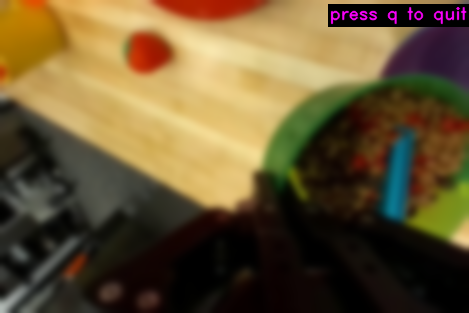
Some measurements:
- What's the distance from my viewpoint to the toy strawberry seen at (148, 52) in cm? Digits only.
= 35.0
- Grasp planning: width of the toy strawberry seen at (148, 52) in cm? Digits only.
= 4.9
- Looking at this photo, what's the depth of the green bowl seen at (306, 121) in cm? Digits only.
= 15.2
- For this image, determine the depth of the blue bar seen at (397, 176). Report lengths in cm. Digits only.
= 17.0
